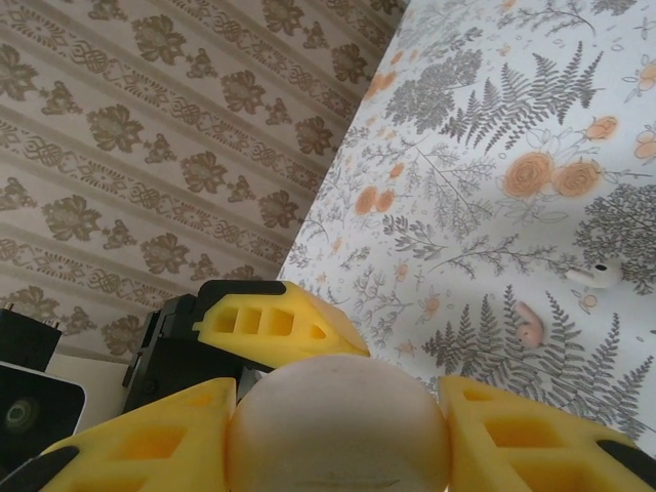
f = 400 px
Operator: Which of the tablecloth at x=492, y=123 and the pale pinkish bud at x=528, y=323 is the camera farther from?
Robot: The tablecloth is the farther one.
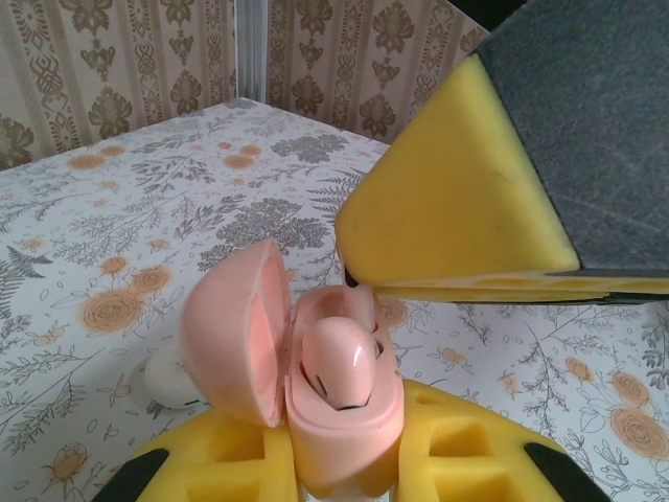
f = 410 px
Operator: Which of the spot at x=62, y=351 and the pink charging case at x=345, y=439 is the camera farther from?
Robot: The spot at x=62, y=351 is the farther one.
